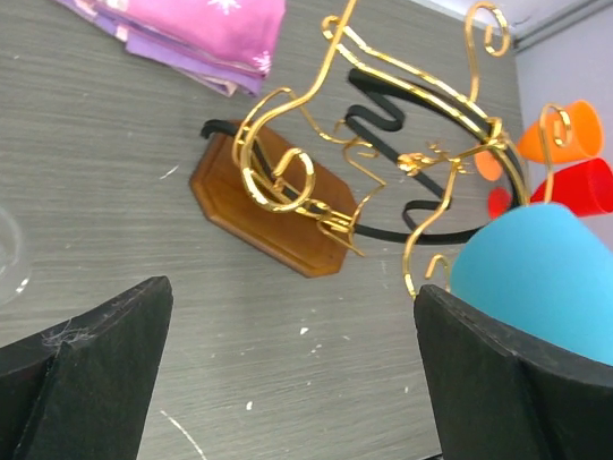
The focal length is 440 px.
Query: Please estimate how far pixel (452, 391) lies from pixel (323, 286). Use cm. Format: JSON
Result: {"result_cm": 44.9}
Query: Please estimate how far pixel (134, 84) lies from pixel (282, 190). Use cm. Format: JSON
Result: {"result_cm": 19.7}
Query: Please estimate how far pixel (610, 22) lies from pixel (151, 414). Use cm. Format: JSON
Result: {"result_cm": 94.1}
